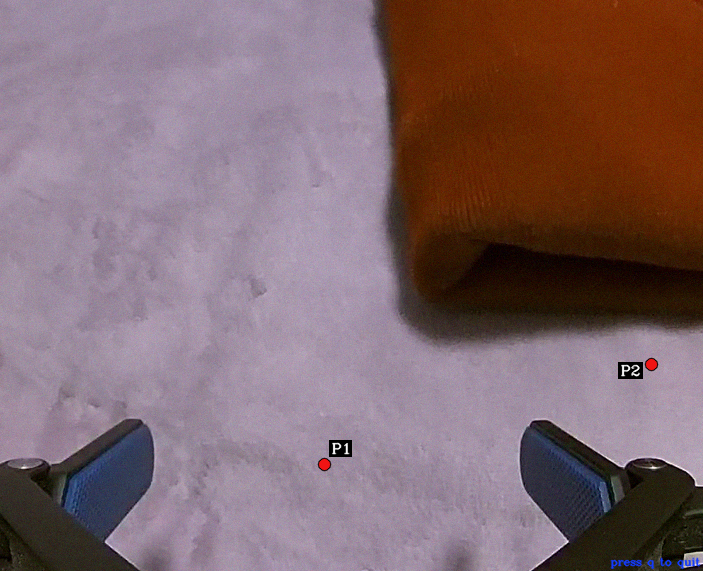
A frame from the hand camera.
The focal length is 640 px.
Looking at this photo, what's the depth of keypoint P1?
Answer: It's roughly 193 millimeters from the lens.
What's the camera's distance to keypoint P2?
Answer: 208 millimeters.
